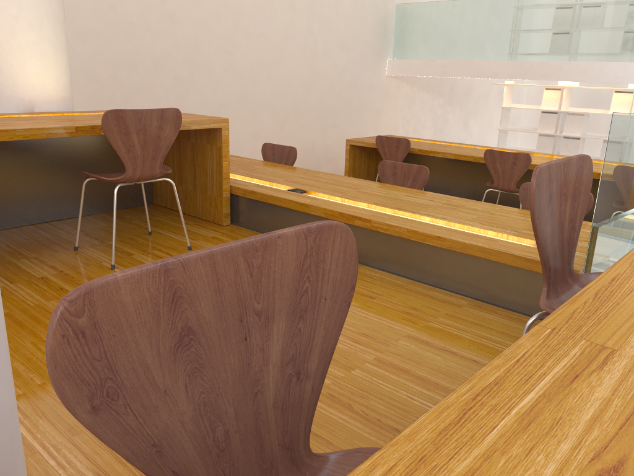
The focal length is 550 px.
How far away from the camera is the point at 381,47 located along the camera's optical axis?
312 inches

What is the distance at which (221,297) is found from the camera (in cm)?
57

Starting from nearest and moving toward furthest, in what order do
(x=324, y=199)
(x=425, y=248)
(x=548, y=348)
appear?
(x=548, y=348) < (x=425, y=248) < (x=324, y=199)

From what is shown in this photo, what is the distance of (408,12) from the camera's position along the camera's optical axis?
783cm

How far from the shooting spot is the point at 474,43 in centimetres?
727

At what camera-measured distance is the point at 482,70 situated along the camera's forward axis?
7.16 meters

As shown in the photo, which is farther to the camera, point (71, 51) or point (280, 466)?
point (71, 51)

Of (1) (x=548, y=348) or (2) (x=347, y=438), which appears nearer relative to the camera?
(1) (x=548, y=348)

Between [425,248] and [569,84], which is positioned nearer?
[425,248]

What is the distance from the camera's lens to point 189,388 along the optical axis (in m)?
0.54

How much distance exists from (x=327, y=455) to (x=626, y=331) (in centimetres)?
38

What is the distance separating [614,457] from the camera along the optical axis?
0.40m

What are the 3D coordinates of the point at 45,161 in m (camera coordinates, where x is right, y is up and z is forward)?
(-1.51, 0.42, 3.05)

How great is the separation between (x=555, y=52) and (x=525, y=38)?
423 mm

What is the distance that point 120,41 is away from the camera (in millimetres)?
5058

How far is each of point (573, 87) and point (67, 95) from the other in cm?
662

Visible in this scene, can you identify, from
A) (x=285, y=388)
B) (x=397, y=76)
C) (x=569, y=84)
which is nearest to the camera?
(x=285, y=388)

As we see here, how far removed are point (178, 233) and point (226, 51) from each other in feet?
11.7

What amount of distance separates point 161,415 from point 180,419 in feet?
0.08

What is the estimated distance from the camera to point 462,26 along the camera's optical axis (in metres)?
7.33

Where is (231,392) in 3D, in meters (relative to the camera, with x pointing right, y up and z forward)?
(-0.09, -0.16, 0.59)

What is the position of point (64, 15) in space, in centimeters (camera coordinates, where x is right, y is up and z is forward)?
(-142, 125, 309)

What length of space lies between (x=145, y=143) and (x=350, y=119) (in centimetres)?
560
